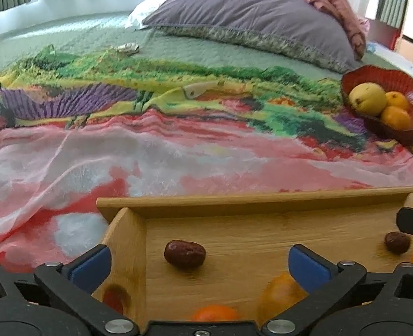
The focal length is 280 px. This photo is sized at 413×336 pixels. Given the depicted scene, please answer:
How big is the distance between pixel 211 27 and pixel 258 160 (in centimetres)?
59.7

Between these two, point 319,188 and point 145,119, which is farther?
point 145,119

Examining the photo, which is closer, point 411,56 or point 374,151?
point 374,151

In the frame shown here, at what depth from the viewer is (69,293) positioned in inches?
2.74

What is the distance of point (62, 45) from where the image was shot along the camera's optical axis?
72.8 centimetres

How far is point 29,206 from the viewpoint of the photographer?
22.5 centimetres

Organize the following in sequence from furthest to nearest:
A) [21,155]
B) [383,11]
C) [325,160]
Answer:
[383,11], [325,160], [21,155]

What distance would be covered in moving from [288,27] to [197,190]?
64.5 centimetres

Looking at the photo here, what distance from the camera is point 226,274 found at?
201 mm

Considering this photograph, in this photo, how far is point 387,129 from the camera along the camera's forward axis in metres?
0.39

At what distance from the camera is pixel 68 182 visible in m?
0.26

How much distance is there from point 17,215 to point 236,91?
1.228 feet

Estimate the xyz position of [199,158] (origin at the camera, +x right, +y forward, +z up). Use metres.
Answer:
(-0.008, 0.313, 0.011)

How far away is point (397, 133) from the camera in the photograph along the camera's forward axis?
1.264 feet

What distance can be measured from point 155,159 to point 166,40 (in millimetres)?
592

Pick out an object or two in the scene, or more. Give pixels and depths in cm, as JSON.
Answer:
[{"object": "wooden tray", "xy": [259, 199], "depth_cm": 24.4}, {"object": "purple pillow", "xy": [251, 17], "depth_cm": 71.7}, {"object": "dark red date", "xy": [185, 253], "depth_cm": 19.4}]

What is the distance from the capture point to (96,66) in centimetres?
53.0

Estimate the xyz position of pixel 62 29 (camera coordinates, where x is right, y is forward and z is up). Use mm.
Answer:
(-606, 957, 596)
